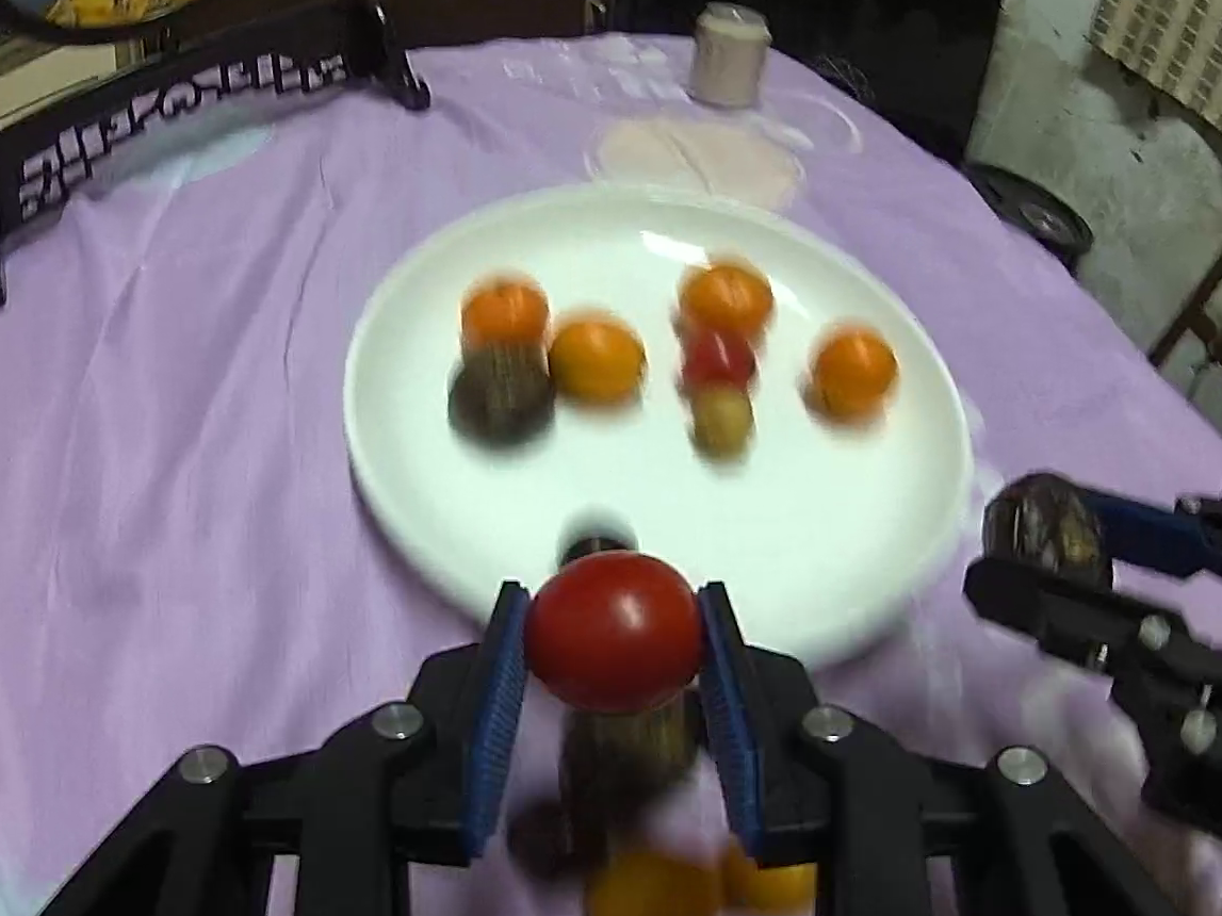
<question>Is the red tomato @ (612, 628) thinner than 0.051m in width? Answer yes or no.</question>
<answer>yes</answer>
<question>in this photo, which way does the white plate @ (819, 532) have to slide to end up at the red tomato @ (612, 628): right or left?</question>
<answer>left</answer>
<question>to bring the red tomato @ (612, 628) to the white plate @ (819, 532), closer to camera or farther from camera?</question>
<answer>farther</answer>
